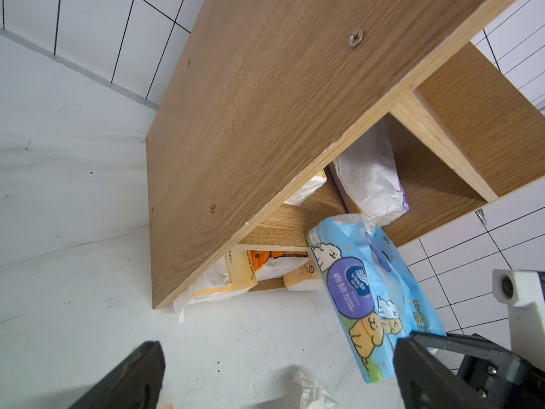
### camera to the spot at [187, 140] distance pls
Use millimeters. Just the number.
272

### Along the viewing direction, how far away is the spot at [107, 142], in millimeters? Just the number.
360

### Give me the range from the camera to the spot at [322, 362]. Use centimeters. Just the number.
41.7

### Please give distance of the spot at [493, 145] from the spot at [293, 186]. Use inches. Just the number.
13.5

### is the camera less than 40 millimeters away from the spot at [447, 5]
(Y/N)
N

